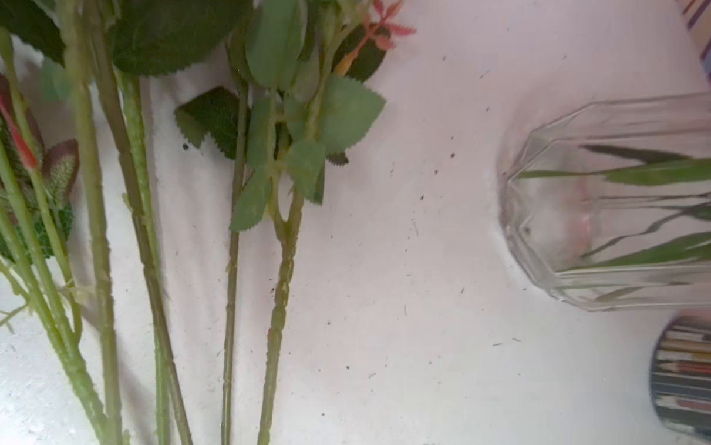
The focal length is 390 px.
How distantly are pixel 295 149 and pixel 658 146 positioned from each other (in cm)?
17.0

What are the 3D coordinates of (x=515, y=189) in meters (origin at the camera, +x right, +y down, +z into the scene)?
(0.091, -0.017, 0.260)

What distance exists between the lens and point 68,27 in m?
0.112

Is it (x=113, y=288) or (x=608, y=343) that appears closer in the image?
(x=113, y=288)

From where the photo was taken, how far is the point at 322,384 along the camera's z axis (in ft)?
0.675

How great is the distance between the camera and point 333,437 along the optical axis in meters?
0.208

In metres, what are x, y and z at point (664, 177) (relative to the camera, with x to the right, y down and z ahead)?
(0.135, -0.018, 0.213)

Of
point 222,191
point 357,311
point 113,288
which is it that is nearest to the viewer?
point 113,288

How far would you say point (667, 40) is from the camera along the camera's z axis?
35.7cm

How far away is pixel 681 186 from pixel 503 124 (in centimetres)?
9.3

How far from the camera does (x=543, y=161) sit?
250 mm

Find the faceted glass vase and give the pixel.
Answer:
(623, 208)

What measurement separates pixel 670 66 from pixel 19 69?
429 mm

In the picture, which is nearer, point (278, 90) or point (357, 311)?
point (278, 90)

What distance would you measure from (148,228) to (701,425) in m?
0.388

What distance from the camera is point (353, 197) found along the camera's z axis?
0.218 metres

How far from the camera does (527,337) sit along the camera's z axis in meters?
0.281

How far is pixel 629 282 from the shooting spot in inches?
9.19
